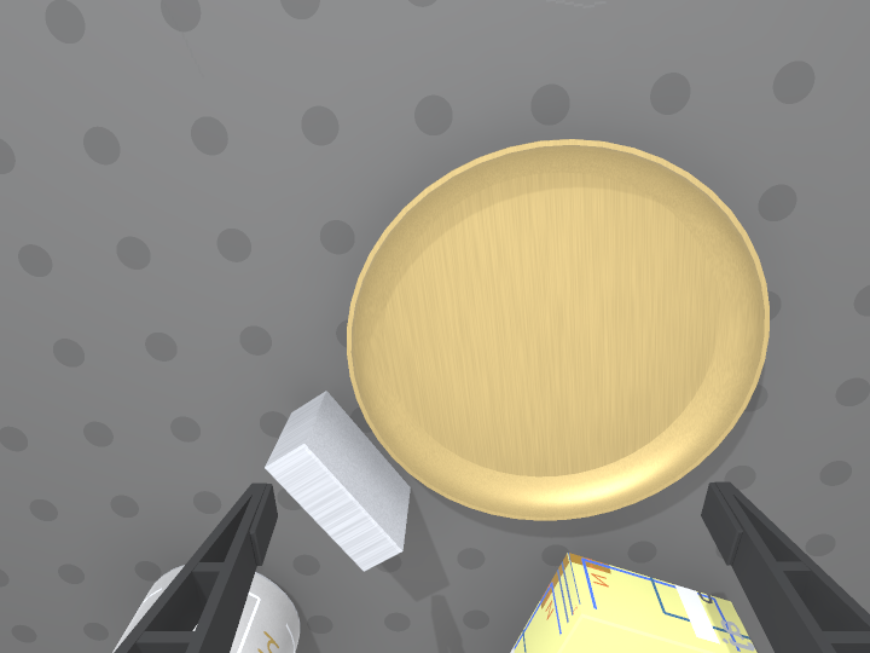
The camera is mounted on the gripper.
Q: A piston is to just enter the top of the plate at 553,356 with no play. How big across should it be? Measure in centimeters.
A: 12.8 cm
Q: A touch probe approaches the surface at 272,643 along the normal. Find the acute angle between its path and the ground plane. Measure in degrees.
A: 0°
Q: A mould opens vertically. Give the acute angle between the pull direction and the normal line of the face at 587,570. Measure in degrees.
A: 90°
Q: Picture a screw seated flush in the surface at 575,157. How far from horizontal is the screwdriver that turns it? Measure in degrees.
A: 51°
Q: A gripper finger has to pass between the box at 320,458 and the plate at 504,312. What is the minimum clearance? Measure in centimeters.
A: 1.0 cm
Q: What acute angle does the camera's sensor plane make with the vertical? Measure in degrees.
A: 67°
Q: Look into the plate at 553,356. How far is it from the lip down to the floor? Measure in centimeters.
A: 1.1 cm
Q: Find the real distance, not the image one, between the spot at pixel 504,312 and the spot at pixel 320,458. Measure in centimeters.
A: 7.4 cm
